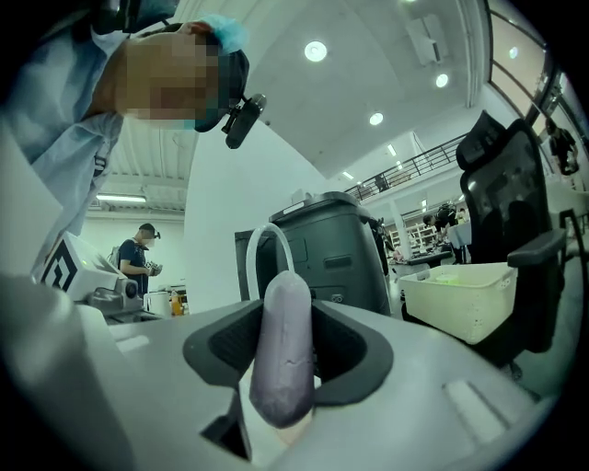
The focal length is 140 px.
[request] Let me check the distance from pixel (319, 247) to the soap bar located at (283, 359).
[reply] About 0.57 m
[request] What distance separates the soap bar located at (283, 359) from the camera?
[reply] About 0.07 m
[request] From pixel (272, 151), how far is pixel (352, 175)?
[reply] About 4.58 m
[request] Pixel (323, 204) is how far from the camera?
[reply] About 0.63 m
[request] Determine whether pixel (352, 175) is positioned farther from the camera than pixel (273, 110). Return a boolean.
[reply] True
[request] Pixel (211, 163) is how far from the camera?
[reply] About 0.65 m
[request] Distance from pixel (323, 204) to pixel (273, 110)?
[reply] About 4.79 m
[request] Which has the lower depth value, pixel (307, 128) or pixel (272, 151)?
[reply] Pixel (272, 151)
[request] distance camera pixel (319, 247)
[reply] About 0.62 m
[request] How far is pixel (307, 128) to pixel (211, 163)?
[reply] About 5.03 m
